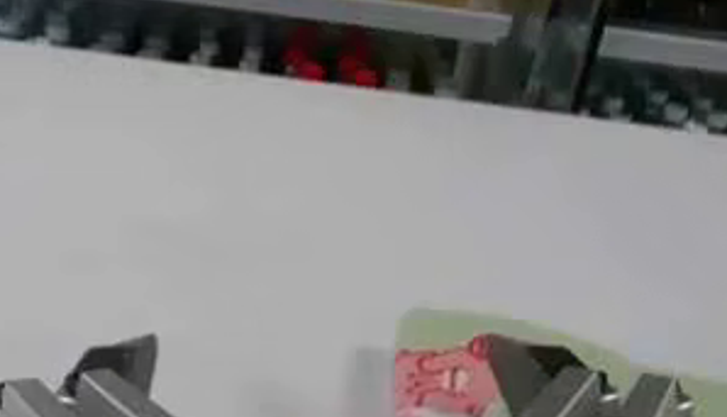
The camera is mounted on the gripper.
The distance from the camera to pixel (x=337, y=149) is 47.4 cm.
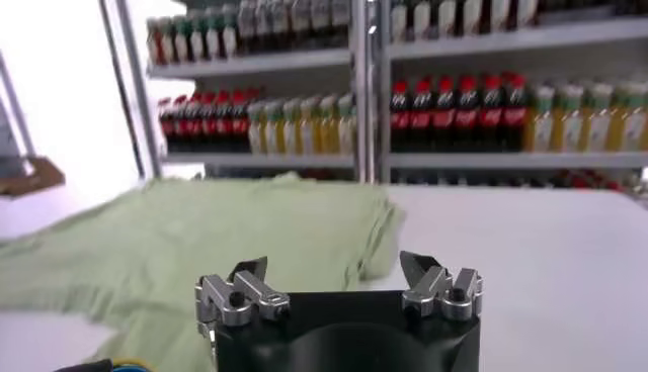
The distance from the camera to pixel (x=545, y=332) is 24.7 cm.
